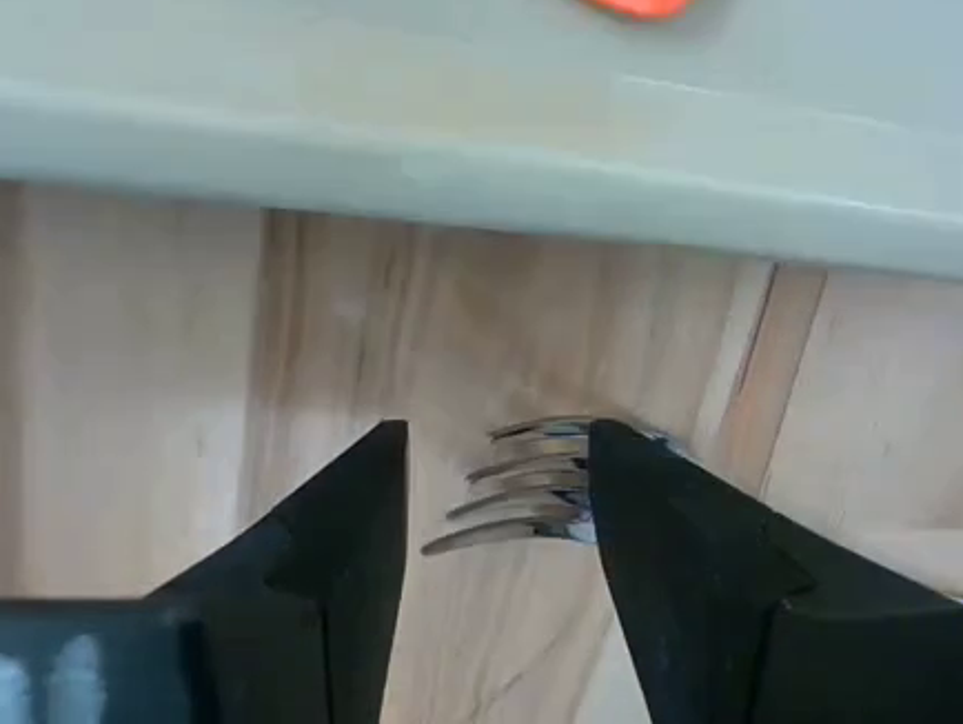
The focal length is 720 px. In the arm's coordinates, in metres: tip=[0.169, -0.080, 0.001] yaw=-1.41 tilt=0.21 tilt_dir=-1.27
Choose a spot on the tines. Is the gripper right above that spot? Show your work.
Tines: pixel (522, 494)
Where the gripper would land: (482, 414)
Gap right in the picture ≈ 0.007 m
Gap up in the picture ≈ -0.016 m
Picture right, in the arm's axes = (cos(yaw), sin(yaw)) = (cos(-1.41), sin(-1.41)) = (0.160, -0.987)
Picture up, in the arm's axes = (-sin(yaw), cos(yaw)) = (0.987, 0.160)
Move = gap right × picture right + gap up × picture up = 0.007 × (0.160, -0.987) + (-0.016) × (0.987, 0.160) = (-0.015, -0.009) m
New position = tip + move = (0.169, -0.080) + (-0.015, -0.009) = (0.154, -0.089) m
Length of the move = √((-0.015)² + (-0.009)²) = 0.017 m
Lined up (within 0.02 m)? 0.017 < 0.02, so yes
